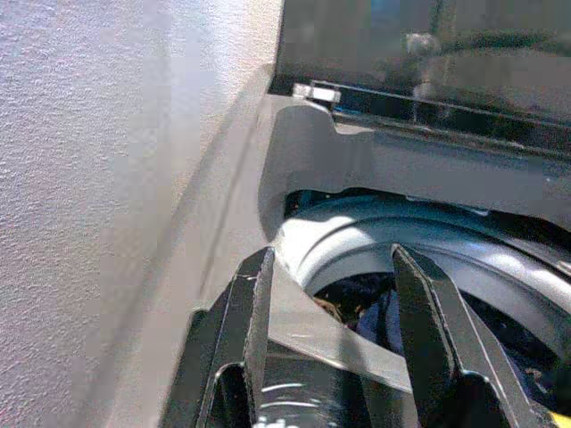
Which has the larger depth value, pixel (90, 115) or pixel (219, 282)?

Of pixel (90, 115) and pixel (219, 282), the one sitting further away is pixel (90, 115).

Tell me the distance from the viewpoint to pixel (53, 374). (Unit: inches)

Pixel (53, 374) sits 12.7 in from the camera.

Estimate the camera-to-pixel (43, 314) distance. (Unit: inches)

The depth of pixel (43, 314) is 11.7 in.

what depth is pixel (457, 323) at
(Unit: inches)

In camera coordinates, pixel (457, 323) has a depth of 3.0 in.

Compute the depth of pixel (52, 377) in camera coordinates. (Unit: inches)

Pixel (52, 377) lies at roughly 12.6 in from the camera.

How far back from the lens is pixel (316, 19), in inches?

From the viewpoint of this photo, pixel (316, 19) is 13.1 in away.

